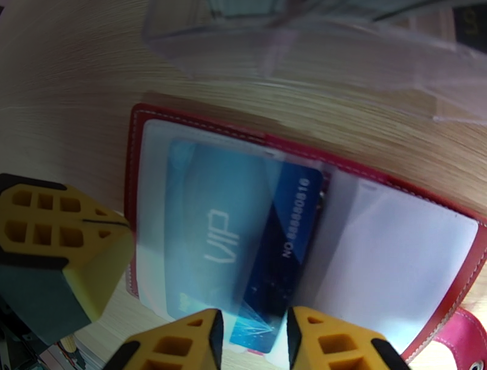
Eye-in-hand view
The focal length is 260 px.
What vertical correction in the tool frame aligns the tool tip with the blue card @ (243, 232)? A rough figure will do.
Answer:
The blue card @ (243, 232) is 3 cm up.
